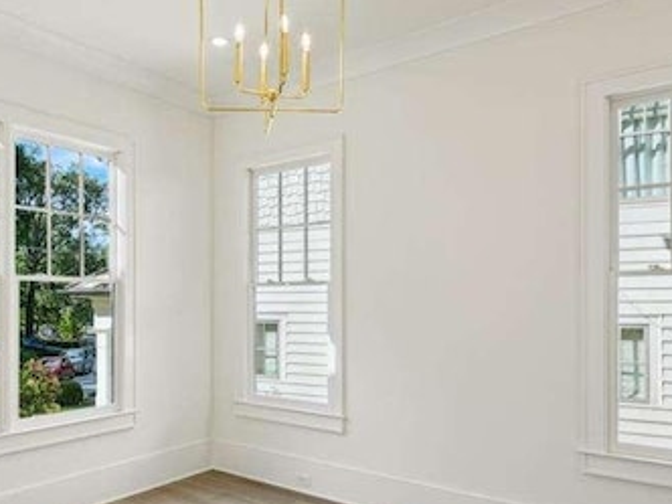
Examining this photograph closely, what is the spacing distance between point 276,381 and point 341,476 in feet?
2.94

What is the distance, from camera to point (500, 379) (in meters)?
3.63

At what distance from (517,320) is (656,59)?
150 centimetres

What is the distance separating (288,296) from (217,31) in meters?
1.95

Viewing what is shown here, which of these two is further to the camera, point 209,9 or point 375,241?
point 375,241

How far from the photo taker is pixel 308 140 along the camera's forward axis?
4.49 metres

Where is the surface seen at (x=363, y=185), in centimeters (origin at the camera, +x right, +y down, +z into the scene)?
(16, -45, 423)

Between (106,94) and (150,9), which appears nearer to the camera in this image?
(150,9)

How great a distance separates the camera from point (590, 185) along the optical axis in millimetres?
3451

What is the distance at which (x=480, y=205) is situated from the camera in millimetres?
3778

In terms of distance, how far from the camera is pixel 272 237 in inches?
188

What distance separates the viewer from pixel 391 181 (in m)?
4.12

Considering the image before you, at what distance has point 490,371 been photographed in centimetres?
367

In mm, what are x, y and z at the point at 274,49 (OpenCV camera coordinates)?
(-439, -1362, 4159)

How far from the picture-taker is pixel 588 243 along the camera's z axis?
3.44m

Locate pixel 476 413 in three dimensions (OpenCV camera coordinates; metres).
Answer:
(0.82, 0.98, 3.70)

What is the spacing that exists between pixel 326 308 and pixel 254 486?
1.46 metres

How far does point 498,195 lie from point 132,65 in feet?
8.63

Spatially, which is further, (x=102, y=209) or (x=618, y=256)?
(x=102, y=209)

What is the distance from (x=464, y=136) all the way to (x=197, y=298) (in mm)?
2402

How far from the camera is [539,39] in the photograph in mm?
3654
